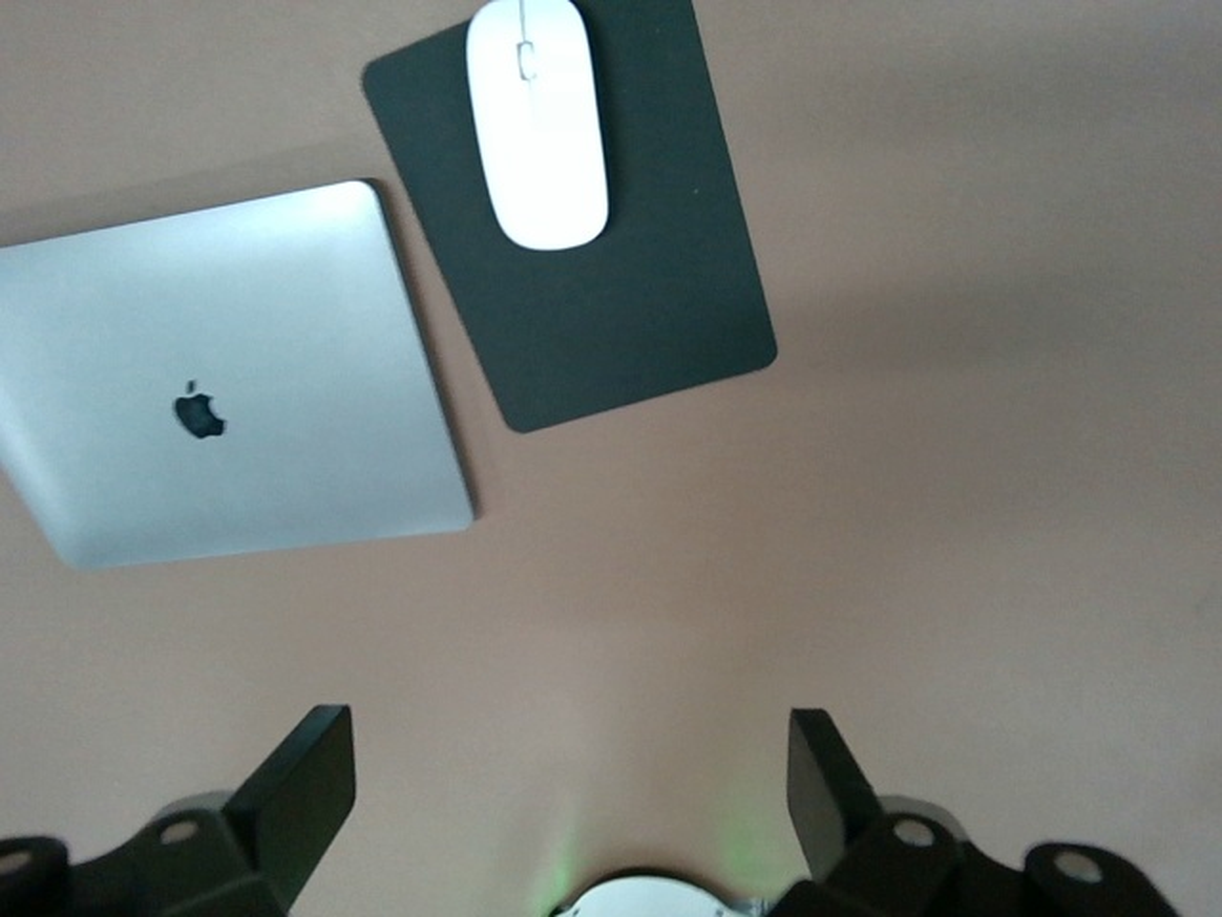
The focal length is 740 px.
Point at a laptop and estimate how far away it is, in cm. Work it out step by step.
Position in the image: (218, 390)
Opposite edges: (184, 215), (248, 551)
Span in the image = sqrt((248 - 184)^2 + (551 - 215)^2) = 342 px
Physical span ≈ 21.5 cm
Depth = focal length * physical span / span in the image = 740 * 21.5 / 342 = 46.5 cm
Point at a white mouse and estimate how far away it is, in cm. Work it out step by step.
Position in the image: (527, 46)
Opposite edges: (475, 132), (596, 115)
Span in the image = sqrt((596 - 475)^2 + (132 - 115)^2) = 122 px
Physical span ≈ 5.8 cm
Depth = focal length * physical span / span in the image = 740 * 5.8 / 122 = 35.2 cm
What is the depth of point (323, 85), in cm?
36.6
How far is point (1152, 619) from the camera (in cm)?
47.2
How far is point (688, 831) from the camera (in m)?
0.604
